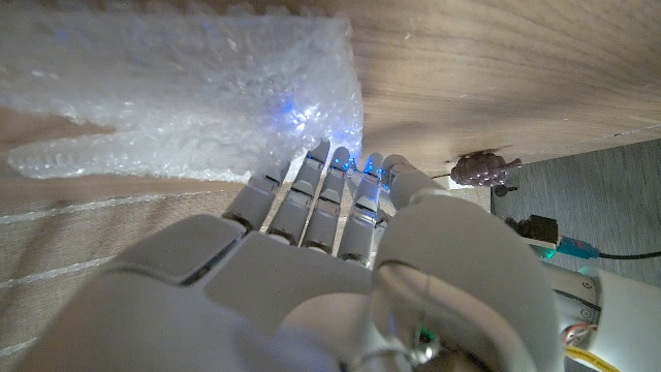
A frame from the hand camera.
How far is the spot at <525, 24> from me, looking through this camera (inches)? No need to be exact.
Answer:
4 in.
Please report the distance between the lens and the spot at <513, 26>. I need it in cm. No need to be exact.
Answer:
10 cm.
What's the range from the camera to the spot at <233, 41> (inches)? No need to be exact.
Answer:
3 in.
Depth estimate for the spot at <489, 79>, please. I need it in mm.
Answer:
149 mm.
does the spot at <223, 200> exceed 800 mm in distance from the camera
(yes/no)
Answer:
No.
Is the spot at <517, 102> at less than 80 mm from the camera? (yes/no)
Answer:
No.
